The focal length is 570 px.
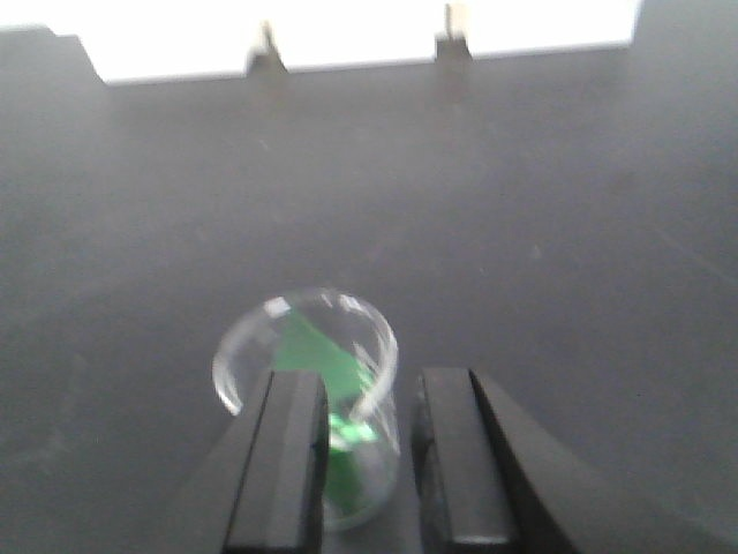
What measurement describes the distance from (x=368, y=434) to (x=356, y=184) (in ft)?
0.63

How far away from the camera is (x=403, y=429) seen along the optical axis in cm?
20.9

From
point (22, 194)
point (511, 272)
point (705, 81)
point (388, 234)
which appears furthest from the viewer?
point (705, 81)

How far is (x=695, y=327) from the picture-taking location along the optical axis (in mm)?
232

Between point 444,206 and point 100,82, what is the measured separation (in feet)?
1.18

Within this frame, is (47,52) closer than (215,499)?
No

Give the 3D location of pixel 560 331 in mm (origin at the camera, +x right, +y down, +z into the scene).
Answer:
(77, 30, 236)

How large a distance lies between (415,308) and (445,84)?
243mm

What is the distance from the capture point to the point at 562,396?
0.21m

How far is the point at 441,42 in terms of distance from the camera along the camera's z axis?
508 millimetres

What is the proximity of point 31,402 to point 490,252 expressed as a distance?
20.9 cm

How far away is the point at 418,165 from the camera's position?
349 mm

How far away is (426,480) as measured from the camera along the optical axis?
0.299 ft

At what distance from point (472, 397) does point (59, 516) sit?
165 mm

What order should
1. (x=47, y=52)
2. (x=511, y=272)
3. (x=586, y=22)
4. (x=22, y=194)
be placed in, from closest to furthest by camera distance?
1. (x=511, y=272)
2. (x=22, y=194)
3. (x=586, y=22)
4. (x=47, y=52)

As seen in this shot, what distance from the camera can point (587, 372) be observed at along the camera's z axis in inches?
8.62

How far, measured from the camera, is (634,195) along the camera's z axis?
304mm

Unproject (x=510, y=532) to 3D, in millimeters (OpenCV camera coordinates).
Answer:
(17, 34, 73)

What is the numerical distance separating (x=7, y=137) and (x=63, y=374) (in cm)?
27.5

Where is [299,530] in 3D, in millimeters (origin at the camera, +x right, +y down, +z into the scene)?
(-9, 33, 70)

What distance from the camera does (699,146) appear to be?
0.34 meters

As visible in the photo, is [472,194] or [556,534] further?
[472,194]

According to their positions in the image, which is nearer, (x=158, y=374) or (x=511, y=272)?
(x=158, y=374)
